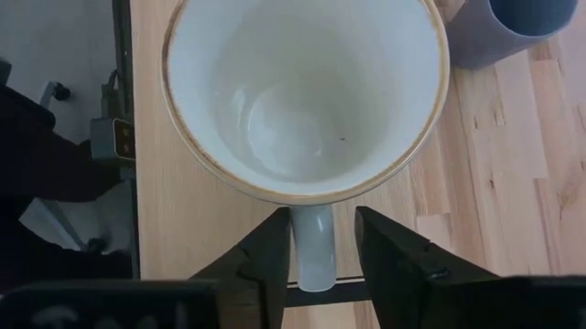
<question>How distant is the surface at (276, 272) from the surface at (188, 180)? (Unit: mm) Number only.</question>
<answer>154</answer>
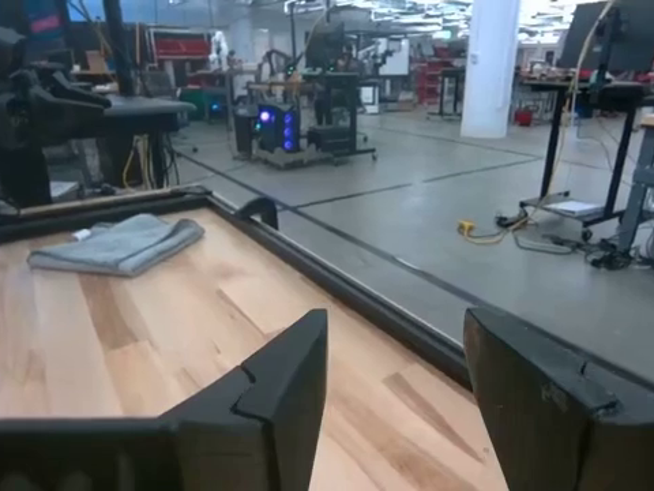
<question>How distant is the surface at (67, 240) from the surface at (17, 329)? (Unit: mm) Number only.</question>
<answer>251</answer>
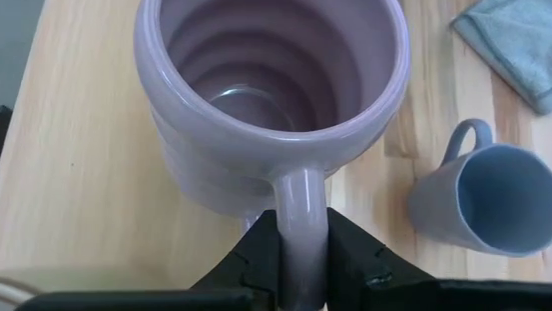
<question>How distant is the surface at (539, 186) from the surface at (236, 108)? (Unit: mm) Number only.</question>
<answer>264</answer>
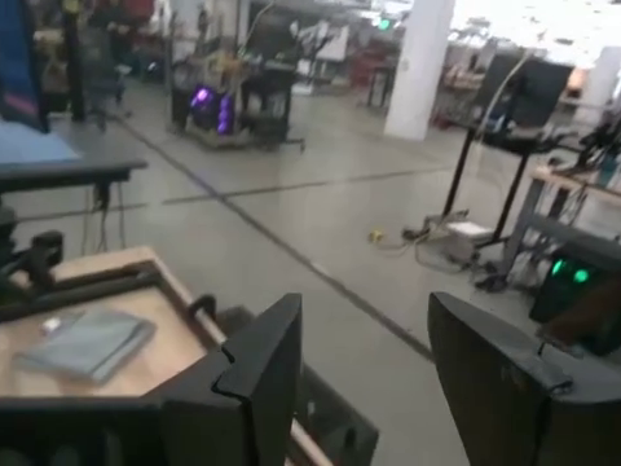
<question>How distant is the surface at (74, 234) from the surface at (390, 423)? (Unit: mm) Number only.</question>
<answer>2162</answer>
